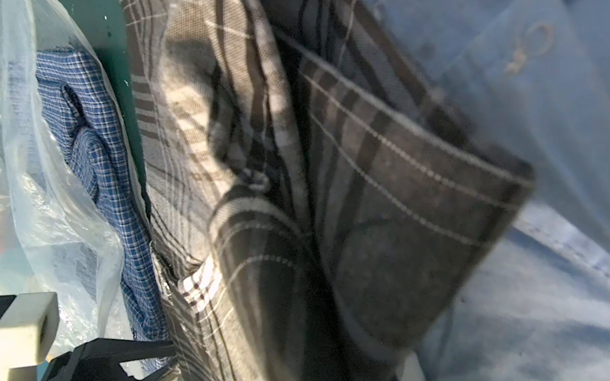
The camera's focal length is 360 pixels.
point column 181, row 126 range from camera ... 10.2 cm
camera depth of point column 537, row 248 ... 11.0 cm
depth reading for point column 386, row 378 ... 7.8 cm
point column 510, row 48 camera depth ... 9.2 cm
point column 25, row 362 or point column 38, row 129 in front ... point column 25, row 362
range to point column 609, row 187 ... 9.0 cm
